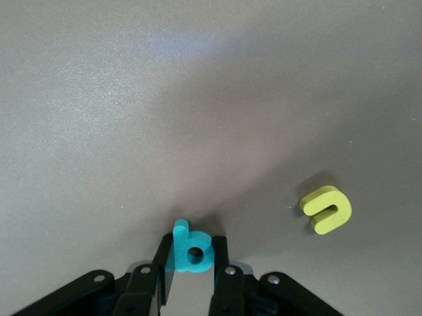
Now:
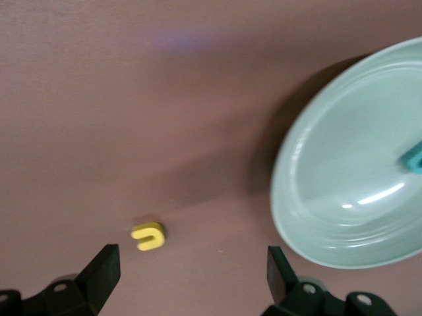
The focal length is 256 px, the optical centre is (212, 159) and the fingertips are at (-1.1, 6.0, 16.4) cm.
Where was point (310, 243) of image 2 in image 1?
out of view
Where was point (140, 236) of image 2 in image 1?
[316, 209]
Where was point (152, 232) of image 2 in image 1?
[332, 198]
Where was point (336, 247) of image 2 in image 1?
out of view
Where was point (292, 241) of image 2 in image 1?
out of view
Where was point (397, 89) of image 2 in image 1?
out of view
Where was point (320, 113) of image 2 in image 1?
out of view
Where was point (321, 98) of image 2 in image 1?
out of view
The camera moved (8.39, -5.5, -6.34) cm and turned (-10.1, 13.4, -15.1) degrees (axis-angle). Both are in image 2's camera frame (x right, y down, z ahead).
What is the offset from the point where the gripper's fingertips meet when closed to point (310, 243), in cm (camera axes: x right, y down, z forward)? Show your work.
In image 1: out of view, so can't triangulate
Estimated depth: about 22.9 cm
Right of the camera: about 8.8 cm
Down from the camera: about 7.7 cm
From the fingertips = (right, down, depth) - fingertips = (8.8, 7.7, 22.9) - (-1.1, 6.0, 16.4) = (9.9, 1.7, 6.5) cm
If I closed now, would that point be between the fingertips? no
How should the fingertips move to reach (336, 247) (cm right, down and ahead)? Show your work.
In image 1: out of view, so can't triangulate
Estimated depth: about 23.7 cm
Right of the camera: about 11.6 cm
Down from the camera: about 8.3 cm
From the fingertips = (right, down, depth) - fingertips = (11.6, 8.3, 23.7) - (-1.1, 6.0, 16.4) = (12.7, 2.3, 7.3) cm
If I closed now, would that point be between the fingertips? no
